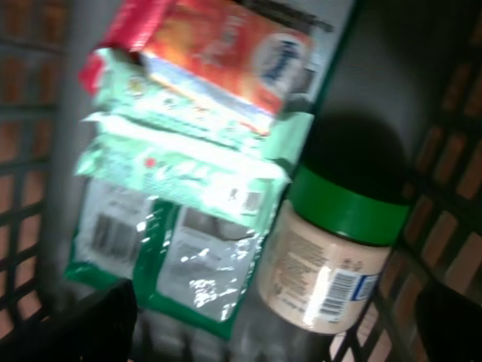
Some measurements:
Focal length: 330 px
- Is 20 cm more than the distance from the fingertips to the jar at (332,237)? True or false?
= true
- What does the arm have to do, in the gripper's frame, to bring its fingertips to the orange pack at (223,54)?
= left 2.4 cm, then up 5.8 cm, then forward 10.0 cm
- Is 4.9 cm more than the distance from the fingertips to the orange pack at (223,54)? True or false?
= false
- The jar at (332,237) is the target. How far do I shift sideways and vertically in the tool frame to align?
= right 3.1 cm, then down 2.7 cm
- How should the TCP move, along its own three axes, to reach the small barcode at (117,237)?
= left 11.7 cm, then down 7.4 cm, then forward 13.0 cm
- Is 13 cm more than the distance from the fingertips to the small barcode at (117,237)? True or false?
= false
